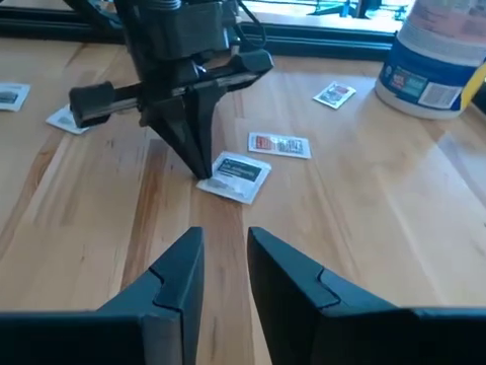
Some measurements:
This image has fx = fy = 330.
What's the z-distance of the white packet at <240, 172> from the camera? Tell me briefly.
I'd estimate 12.1 inches.
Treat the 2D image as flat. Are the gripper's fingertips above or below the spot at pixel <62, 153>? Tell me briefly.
The gripper's fingertips appear below the spot at pixel <62, 153> in the 2D image.
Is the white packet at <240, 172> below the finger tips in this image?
No.
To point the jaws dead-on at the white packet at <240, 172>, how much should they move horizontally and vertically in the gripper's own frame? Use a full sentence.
It's 1.2 inches to the right and 1.7 inches down in the gripper's frame.
